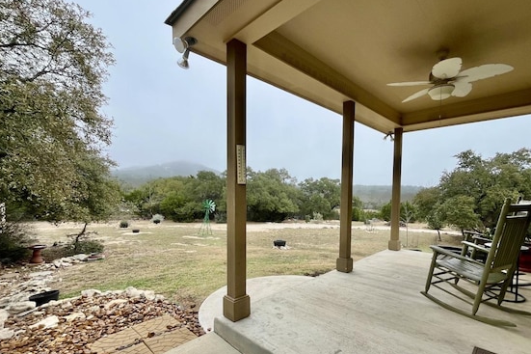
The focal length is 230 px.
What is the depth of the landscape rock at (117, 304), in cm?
317.0
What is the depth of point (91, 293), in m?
3.50
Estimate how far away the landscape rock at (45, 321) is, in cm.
268.2
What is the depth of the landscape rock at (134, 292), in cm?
350.0
